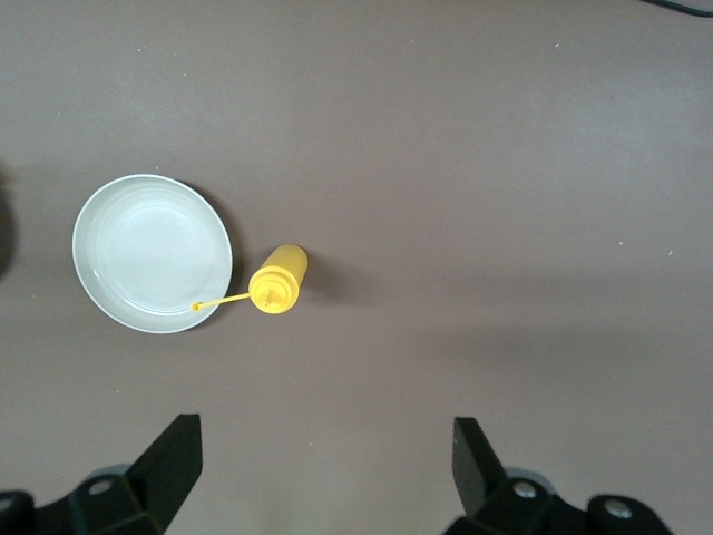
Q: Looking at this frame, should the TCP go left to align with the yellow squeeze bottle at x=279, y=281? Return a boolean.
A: true
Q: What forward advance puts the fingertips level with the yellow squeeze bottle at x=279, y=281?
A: 9.4 in
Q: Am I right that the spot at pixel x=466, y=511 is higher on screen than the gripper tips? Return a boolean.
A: false
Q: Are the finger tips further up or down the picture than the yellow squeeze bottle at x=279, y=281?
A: down
